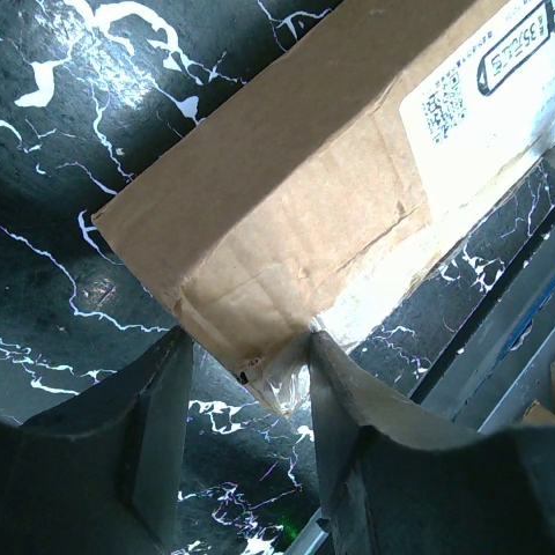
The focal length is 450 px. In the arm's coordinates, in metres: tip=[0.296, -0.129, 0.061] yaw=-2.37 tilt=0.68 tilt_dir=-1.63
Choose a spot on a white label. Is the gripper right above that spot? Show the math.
White label: at (491, 104)
Where the gripper would land: (250, 340)
Offset right in the picture ≈ 0.076 m
Offset up in the picture ≈ 0.074 m
Picture right, in the arm's axes = (cos(yaw), sin(yaw)) = (cos(-2.37), sin(-2.37)) = (-0.717, -0.697)
Picture up, in the arm's axes = (-sin(yaw), cos(yaw)) = (0.697, -0.717)
Move = offset right * picture right + offset up * picture up = 0.076 * (-0.717, -0.697) + 0.074 * (0.697, -0.717) = (-0.003, -0.106) m
Target = tip + move = (0.296, -0.129) + (-0.003, -0.106) = (0.293, -0.235) m
Length of the move = sqrt((-0.003)^2 + (-0.106)^2) = 0.106 m
Lined up (within 0.02 m)? 0.106 >= 0.02, so no
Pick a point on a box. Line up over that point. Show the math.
Box: at (302, 211)
Where the gripper would land: (250, 340)
Offset right in the picture ≈ 0.007 m
Offset up in the picture ≈ 0.047 m
Picture right, in the arm's axes = (cos(yaw), sin(yaw)) = (cos(-2.37), sin(-2.37)) = (-0.717, -0.697)
Picture up, in the arm's axes = (-sin(yaw), cos(yaw)) = (0.697, -0.717)
Move = offset right * picture right + offset up * picture up = 0.007 * (-0.717, -0.697) + 0.047 * (0.697, -0.717) = (0.028, -0.039) m
Target = tip + move = (0.296, -0.129) + (0.028, -0.039) = (0.324, -0.168) m
Length of the move = sqrt(0.028^2 + (-0.039)^2) = 0.048 m
Lined up before the move (within 0.02 m)? 0.048 >= 0.02, so no
